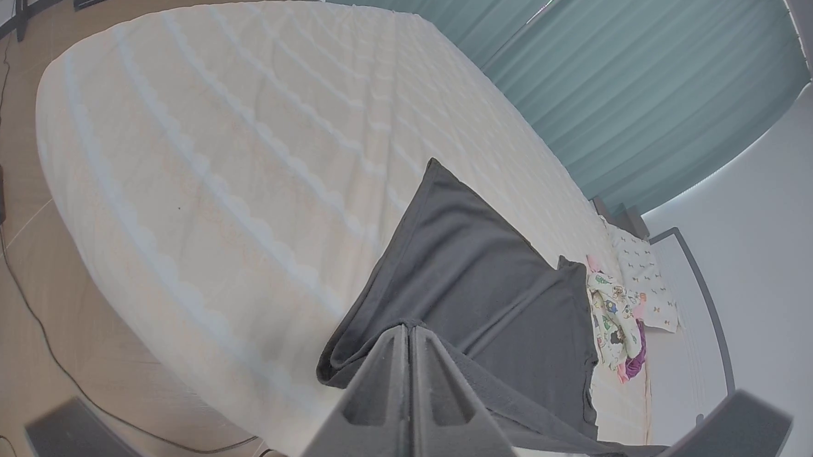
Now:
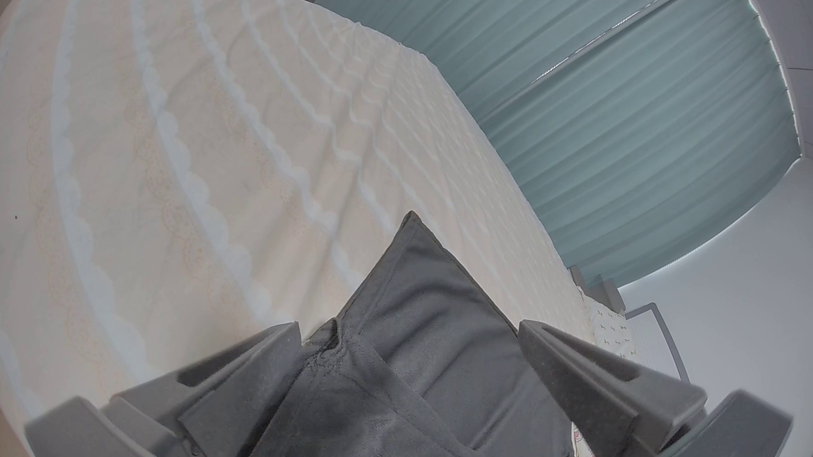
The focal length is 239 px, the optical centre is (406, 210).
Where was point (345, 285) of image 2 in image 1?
[398, 210]
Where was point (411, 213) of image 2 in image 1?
[432, 159]
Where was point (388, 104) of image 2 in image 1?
[397, 76]
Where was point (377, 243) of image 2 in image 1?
[412, 182]
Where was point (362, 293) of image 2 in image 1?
[409, 213]
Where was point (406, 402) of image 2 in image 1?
[447, 278]
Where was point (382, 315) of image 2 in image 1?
[424, 225]
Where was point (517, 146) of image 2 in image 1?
[524, 85]
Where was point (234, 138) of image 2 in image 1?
[307, 129]
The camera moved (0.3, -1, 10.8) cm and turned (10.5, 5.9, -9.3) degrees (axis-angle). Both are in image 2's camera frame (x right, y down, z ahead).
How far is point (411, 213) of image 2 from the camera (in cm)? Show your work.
In image 1: (432, 159)
Lens distortion: small
Corrected for the turn = (432, 159) rotated by (-10.5, -5.9, 9.3) degrees = (411, 206)
Disparity in y = 206 - 213 = -7 px, too small to triangulate
Depth by eye ≈ 27.8 cm
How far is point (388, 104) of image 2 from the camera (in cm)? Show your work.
In image 1: (397, 76)
Lens distortion: too large to triangulate
Depth by eye ≈ 41.8 cm
